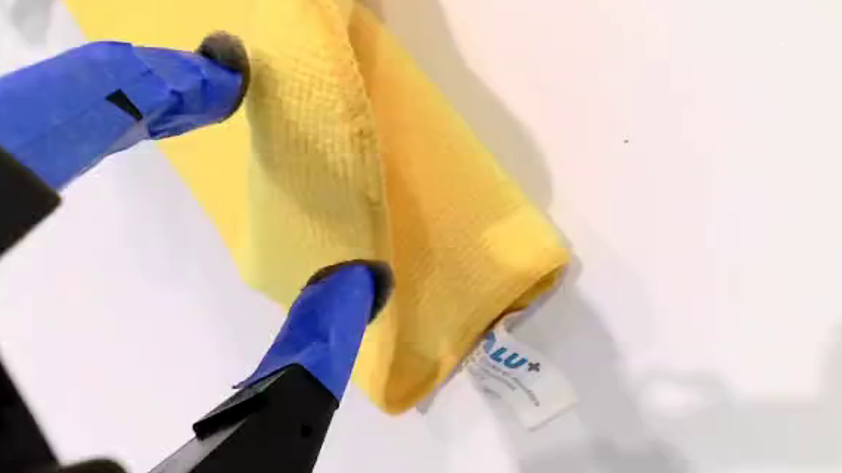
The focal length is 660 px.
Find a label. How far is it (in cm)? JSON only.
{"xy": [518, 375], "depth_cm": 19.0}
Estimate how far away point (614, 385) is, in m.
0.181
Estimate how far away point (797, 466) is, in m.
0.161
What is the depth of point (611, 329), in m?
0.180
